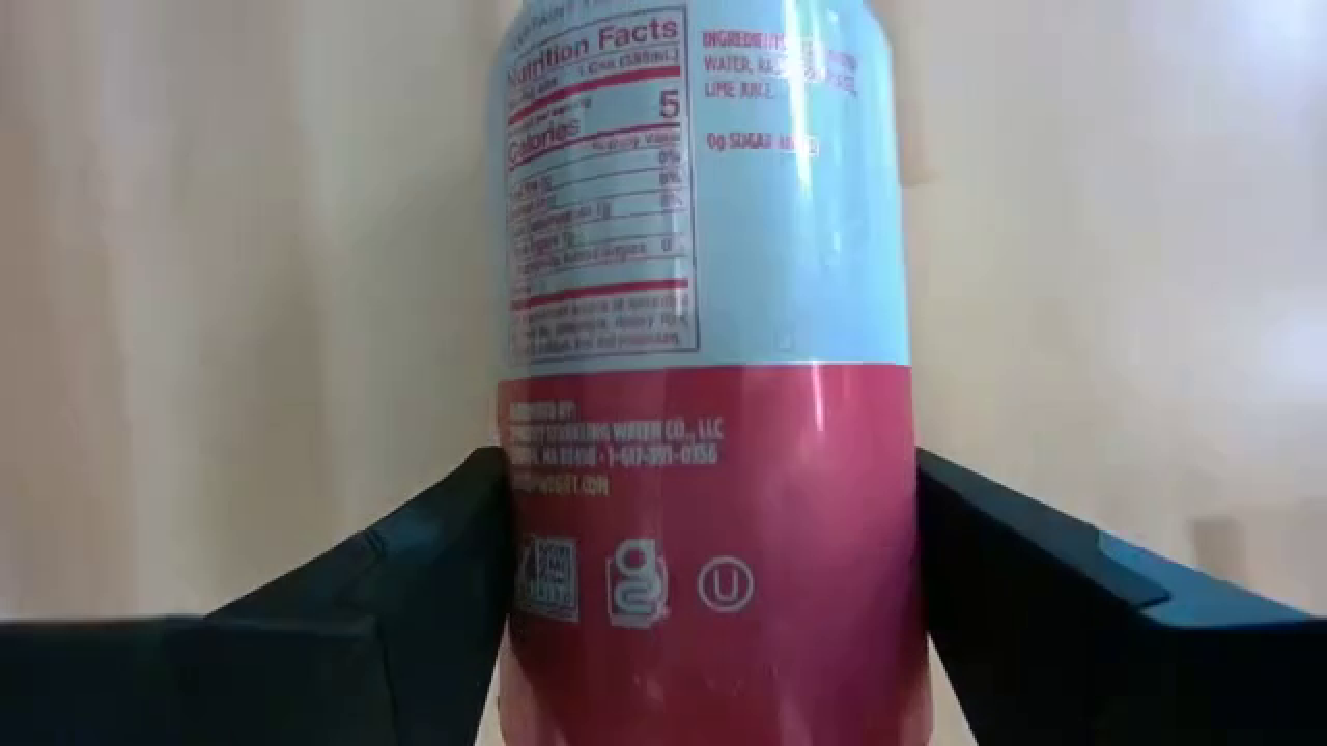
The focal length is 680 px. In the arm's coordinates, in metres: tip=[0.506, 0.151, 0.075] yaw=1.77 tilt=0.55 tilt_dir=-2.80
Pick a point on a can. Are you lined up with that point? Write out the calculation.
Can: pixel (708, 384)
Spot straight below the gripper: (724, 488)
Gap right in the picture ~ -0.003 m
Gap up in the picture ~ 0.011 m
Picture right, in the arm's axes = (cos(yaw), sin(yaw)) = (cos(1.77), sin(1.77)) = (-0.198, 0.980)
Picture up, in the arm's axes = (-sin(yaw), cos(yaw)) = (-0.980, -0.198)
Move = gap right * picture right + gap up * picture up = -0.003 * (-0.198, 0.980) + 0.011 * (-0.980, -0.198) = (-0.010, -0.005) m
Goal = tip + move = (0.506, 0.151) + (-0.010, -0.005) = (0.496, 0.146) m
Length of the move = sqrt((-0.010)**2 + (-0.005)**2) = 0.011 m
Lined up (within 0.02 m)? 0.011 < 0.02, so yes
